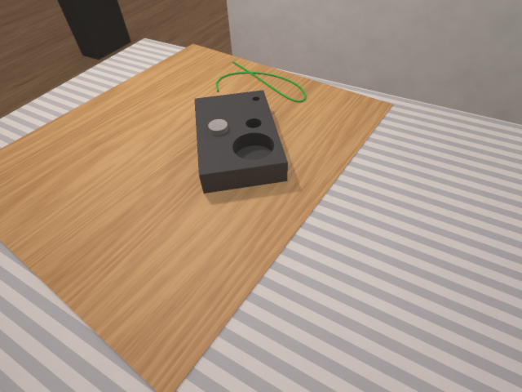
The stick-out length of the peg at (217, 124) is 0.7cm.
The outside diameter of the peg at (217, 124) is 2.2cm.
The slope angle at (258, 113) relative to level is 0°.
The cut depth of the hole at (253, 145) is 1.9cm.
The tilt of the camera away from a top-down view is 42°.
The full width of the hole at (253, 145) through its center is 4.7cm.
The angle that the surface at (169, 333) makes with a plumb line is 90°.
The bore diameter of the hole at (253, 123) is 1.9cm.
